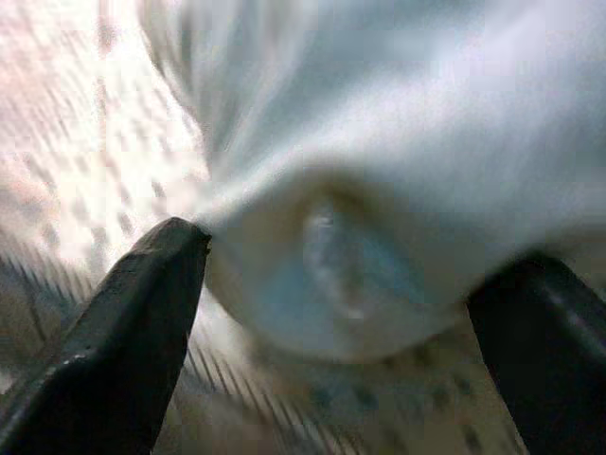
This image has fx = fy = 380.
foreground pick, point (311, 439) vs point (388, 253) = point (388, 253)
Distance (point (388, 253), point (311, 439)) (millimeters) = 89
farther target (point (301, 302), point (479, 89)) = point (301, 302)
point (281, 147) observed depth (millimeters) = 79
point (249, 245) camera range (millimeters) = 92
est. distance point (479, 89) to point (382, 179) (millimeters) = 22
